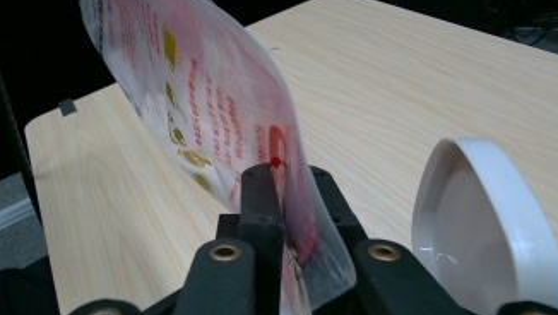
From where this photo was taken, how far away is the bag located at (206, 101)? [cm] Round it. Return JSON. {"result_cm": 13}
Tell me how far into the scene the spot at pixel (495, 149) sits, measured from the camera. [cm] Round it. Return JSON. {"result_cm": 12}
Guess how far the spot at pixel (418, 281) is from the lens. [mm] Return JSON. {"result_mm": 62}
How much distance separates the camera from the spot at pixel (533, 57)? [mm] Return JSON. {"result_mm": 471}
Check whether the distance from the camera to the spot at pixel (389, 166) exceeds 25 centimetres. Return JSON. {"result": true}
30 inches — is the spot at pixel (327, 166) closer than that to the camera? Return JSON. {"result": true}
